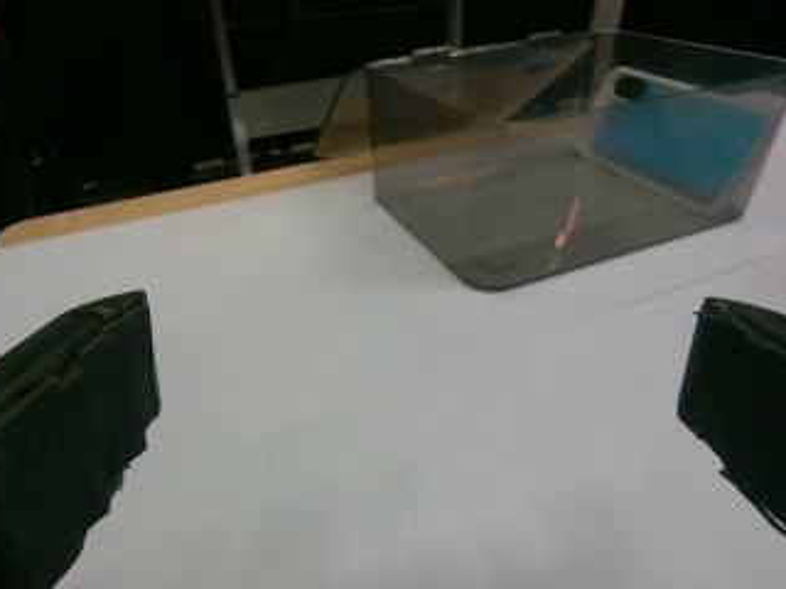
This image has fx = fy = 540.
Prompt: Does the width of the case exceed 500 mm? Write 1 for yes and 0 for no.
Response: 0

